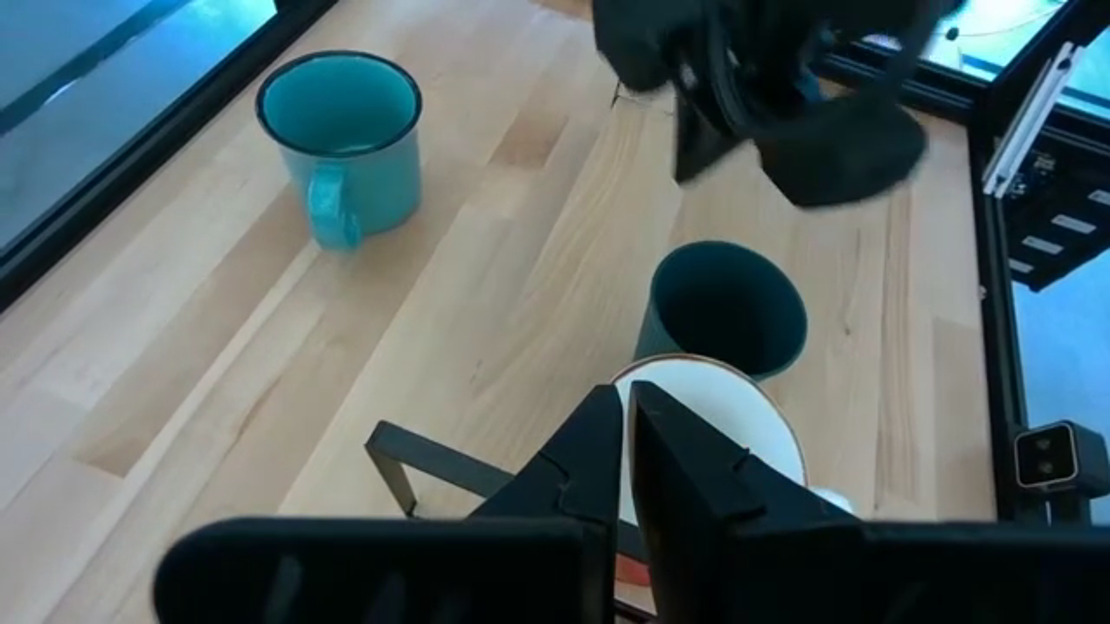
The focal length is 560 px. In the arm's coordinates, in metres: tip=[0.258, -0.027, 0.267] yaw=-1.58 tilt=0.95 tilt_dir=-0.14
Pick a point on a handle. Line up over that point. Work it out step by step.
Handle: at (337, 231)
Going straight down, the gripper lands at: (493, 601)
Error right in the image ≈ -0.130 m
Error up in the image ≈ 0.224 m
Image right, in the arm's axes = (cos(yaw), sin(yaw)) = (cos(-1.58), sin(-1.58)) = (-0.009, -1.000)
Image up, in the arm's axes = (-sin(yaw), cos(yaw)) = (1.000, -0.009)
Move = error right × image right + error up × image up = -0.130 × (-0.009, -1.000) + 0.224 × (1.000, -0.009) = (0.225, 0.128) m
Target = tip + move = (0.258, -0.027) + (0.225, 0.128) = (0.483, 0.101) m
Distance to move = √(0.225² + 0.128²) = 0.259 m
Lined up before moving (within 0.02 m)? 0.259 ≥ 0.02, so no
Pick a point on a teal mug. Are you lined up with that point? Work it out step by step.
Teal mug: at (337, 104)
Going straight down, the gripper lands at: (493, 601)
Error right in the image ≈ -0.157 m
Error up in the image ≈ 0.351 m
Image right, in the arm's axes = (cos(yaw), sin(yaw)) = (cos(-1.58), sin(-1.58)) = (-0.009, -1.000)
Image up, in the arm's axes = (-sin(yaw), cos(yaw)) = (1.000, -0.009)
Move = error right × image right + error up × image up = -0.157 × (-0.009, -1.000) + 0.351 × (1.000, -0.009) = (0.352, 0.154) m
Target = tip + move = (0.258, -0.027) + (0.352, 0.154) = (0.610, 0.127) m
Distance to move = √(0.352² + 0.154²) = 0.384 m
Lined up (within 0.02 m)? 0.384 ≥ 0.02, so no
